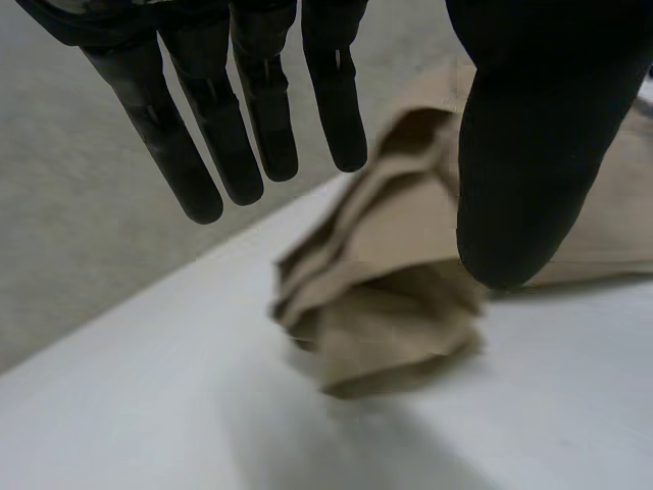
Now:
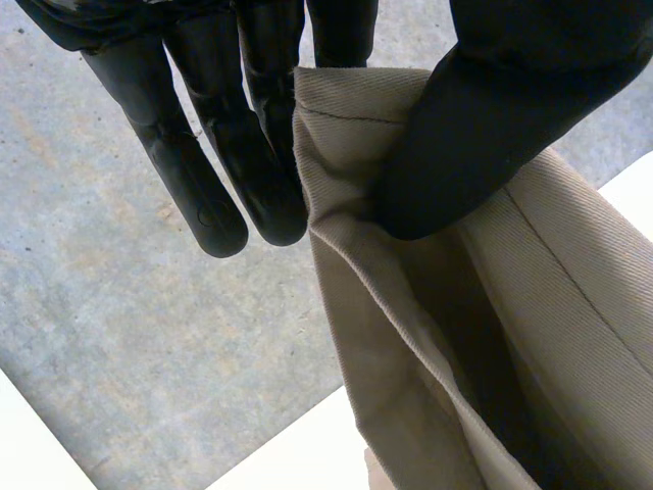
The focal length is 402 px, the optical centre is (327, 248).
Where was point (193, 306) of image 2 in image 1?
[3, 158]
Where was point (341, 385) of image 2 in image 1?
[186, 264]
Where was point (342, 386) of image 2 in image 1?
[187, 264]
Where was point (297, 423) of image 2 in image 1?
[134, 298]
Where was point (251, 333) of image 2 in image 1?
[82, 198]
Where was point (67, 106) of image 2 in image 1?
out of view
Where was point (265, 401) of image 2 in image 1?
[98, 274]
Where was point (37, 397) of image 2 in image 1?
out of view
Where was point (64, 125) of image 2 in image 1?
out of view
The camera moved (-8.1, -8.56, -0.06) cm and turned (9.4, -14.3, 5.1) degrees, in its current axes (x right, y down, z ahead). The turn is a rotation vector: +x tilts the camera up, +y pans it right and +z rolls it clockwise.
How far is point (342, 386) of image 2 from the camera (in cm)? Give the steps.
Same point in image 1: (187, 264)
Lens distortion: small
With the camera's turn undone = (187, 264) rotated by (-9.4, 14.3, -5.1) degrees = (296, 336)
Disparity in y = 336 - 386 = -50 px
Pixels from centre = 336 - 248 = 88 px
Depth = (focal length × move down - pixels from centre × move ahead) / disparity = (402 × (-8.56) - 88 × (-0.06)) / (-50) = (-3441.12 - (-5.28)) / (-50) = -3435.84 / (-50) = 68.7 cm
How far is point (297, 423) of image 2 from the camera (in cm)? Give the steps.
Same point in image 1: (134, 298)
Lens distortion: small
With the camera's turn undone = (134, 298) rotated by (-9.4, 14.3, -5.1) degrees = (249, 372)
Disparity in y = 372 - 423 = -51 px
Pixels from centre = 372 - 248 = 124 px
Depth = (focal length × move down - pixels from centre × move ahead) / disparity = (402 × (-8.56) - 124 × (-0.06)) / (-51) = (-3441.12 - (-7.44)) / (-51) = -3433.68 / (-51) = 67.3 cm
